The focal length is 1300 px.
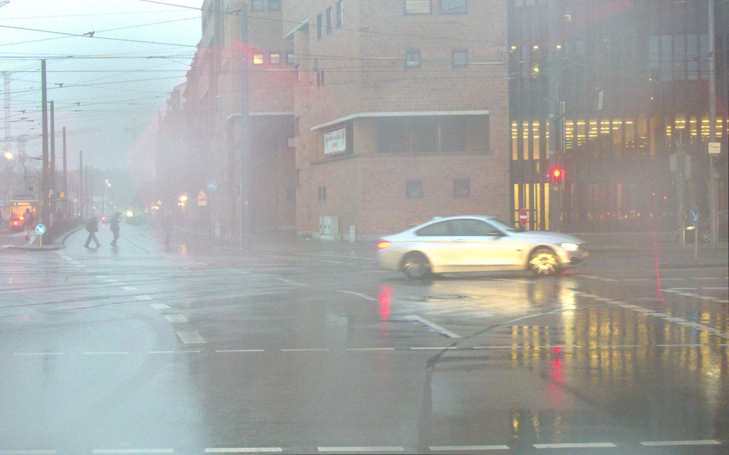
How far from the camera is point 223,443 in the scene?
8454mm

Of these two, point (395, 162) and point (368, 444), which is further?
point (395, 162)

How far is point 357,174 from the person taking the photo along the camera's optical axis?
229ft

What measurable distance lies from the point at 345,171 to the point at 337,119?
3652mm

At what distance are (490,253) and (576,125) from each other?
31.2 metres

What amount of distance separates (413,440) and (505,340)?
19747 mm

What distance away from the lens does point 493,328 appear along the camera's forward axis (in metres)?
27.8

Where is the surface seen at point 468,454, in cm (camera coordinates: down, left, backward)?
(143, -66, -808)

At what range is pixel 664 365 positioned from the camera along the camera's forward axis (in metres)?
42.1

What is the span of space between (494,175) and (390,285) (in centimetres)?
3842

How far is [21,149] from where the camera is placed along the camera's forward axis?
187ft

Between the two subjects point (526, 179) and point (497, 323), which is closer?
point (497, 323)

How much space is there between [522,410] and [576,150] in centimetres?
4889

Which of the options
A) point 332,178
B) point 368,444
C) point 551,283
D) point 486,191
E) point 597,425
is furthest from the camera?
point 332,178

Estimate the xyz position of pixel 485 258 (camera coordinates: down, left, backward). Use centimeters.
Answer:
(76, -264, -2797)

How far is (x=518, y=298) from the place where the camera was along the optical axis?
2776 cm

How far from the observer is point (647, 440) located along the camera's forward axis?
859 centimetres

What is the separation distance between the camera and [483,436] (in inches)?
339

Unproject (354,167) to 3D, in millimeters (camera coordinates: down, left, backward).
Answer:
(-2964, 433, -70379)

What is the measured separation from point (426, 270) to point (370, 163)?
127ft

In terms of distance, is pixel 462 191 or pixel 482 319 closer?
pixel 482 319

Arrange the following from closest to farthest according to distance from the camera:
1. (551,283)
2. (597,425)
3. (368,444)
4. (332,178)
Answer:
(368,444), (597,425), (551,283), (332,178)

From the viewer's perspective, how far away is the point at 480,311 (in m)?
28.0
